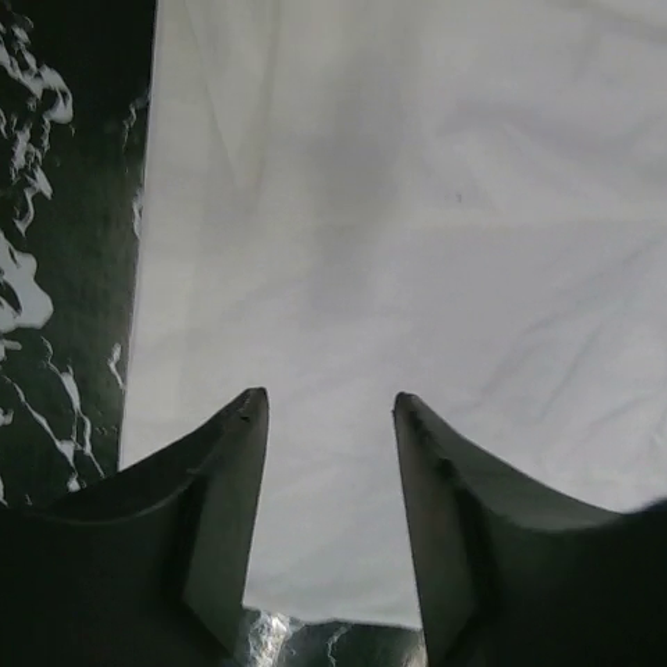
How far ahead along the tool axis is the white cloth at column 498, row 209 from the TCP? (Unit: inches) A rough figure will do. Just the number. 4
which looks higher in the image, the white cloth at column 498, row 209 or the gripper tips the white cloth at column 498, row 209
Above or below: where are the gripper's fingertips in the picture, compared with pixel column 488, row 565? above
